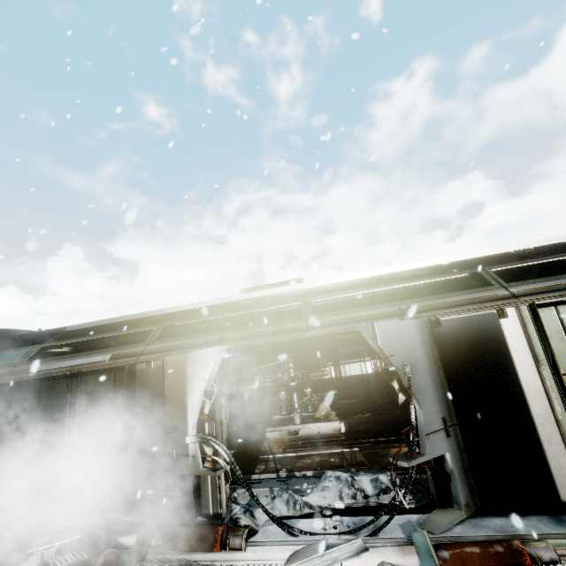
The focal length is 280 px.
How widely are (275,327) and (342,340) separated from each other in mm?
6851

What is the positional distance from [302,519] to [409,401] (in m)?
2.49

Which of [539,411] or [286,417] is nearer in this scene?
[539,411]

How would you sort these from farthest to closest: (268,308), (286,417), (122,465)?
(286,417) > (268,308) > (122,465)

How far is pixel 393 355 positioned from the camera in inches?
160

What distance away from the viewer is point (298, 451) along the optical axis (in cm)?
891

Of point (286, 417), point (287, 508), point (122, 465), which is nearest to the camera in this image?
point (287, 508)

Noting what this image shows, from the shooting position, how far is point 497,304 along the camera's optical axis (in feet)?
15.6

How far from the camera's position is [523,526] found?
11.5 ft

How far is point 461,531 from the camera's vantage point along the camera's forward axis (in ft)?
11.7

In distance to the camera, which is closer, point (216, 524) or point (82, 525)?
point (216, 524)

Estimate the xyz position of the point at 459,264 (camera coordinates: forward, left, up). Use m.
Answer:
(7.24, -4.52, 0.46)

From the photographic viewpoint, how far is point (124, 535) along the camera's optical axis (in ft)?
14.2

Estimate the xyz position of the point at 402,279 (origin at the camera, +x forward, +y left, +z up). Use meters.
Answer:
(7.25, -3.07, 0.10)

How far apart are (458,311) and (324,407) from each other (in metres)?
8.38

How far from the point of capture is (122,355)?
615cm

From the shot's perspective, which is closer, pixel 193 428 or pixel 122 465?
pixel 193 428

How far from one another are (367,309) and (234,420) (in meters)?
10.6

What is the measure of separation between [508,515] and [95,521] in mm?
6225

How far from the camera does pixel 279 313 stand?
10.5 metres

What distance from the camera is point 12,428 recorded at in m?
5.76

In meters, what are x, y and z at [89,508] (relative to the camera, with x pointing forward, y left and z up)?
(5.04, 3.44, -4.02)

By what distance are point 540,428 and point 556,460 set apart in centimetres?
42
